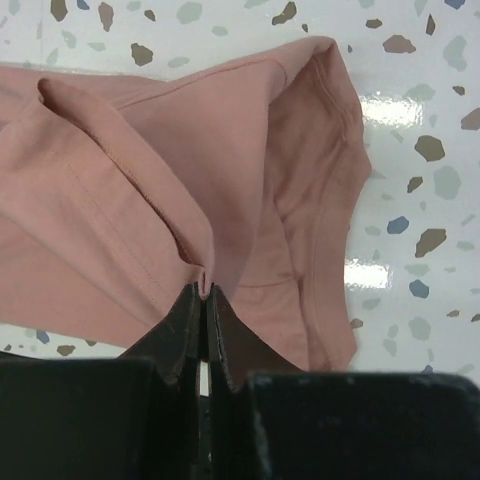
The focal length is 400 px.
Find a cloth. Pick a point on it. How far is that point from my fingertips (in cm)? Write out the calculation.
Where the fingertips would meet: at (204, 293), depth: about 14.9 cm
Cloth: at (56, 202), depth: about 18.8 cm
Forward = object depth - fingertip depth = 18.8 - 14.9 = 3.9 cm
Right of the fingertips: about -7.1 cm
Down from the fingertips: about -3.9 cm
Distance = sqrt(forward^2 + right^2 + down^2) = sqrt(3.9^2 + (-7.1)^2 + (-3.9)^2) = 9.0 cm
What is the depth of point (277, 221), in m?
0.30
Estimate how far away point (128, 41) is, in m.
0.30
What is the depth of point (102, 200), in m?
0.18
